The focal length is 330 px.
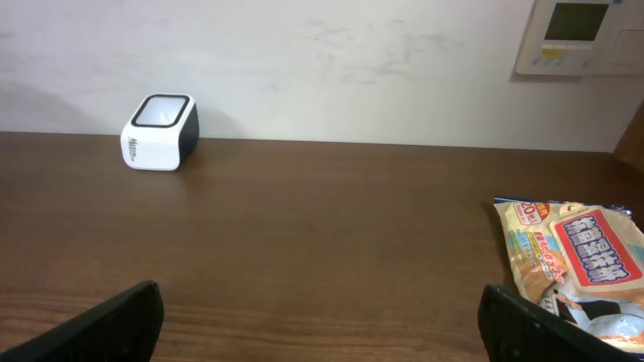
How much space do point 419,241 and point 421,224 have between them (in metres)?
0.035

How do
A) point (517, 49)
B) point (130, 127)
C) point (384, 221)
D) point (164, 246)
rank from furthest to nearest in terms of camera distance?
point (517, 49) → point (130, 127) → point (384, 221) → point (164, 246)

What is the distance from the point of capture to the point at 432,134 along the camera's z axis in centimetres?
61.8

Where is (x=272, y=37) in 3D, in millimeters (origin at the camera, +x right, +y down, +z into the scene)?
(-78, -238, 544)

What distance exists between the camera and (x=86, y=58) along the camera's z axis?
566mm

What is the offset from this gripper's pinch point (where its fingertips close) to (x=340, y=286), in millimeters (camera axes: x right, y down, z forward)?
(21, 69, 224)

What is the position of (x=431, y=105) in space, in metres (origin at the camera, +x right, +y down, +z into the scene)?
(0.203, -0.136, 0.591)

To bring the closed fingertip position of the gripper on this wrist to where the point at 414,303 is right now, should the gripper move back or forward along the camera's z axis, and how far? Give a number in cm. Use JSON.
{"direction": "forward", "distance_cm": 20.9}

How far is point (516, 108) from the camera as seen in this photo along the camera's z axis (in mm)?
590

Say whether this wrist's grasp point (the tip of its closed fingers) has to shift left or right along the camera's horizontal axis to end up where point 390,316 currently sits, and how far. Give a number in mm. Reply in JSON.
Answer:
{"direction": "right", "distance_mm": 64}

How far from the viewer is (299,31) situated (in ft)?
1.768

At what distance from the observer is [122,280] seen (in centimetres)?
31.8

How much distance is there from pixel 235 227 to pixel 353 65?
34.5 cm

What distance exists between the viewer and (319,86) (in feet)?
1.907

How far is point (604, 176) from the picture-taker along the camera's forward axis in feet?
1.760

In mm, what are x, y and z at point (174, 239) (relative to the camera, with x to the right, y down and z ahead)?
(-165, 69, 372)

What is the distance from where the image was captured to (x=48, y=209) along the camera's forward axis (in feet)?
1.364

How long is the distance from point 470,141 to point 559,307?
39.3 centimetres

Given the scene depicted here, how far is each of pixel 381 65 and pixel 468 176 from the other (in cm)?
23.5

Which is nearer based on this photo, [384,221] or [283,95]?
[384,221]

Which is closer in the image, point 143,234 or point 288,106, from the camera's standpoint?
point 143,234

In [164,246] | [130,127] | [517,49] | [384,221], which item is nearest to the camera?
[164,246]

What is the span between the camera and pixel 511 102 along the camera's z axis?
58.4 cm

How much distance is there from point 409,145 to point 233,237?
0.391m

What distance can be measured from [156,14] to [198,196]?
12.65 inches

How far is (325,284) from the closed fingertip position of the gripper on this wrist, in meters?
0.236

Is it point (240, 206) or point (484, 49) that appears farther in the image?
point (484, 49)
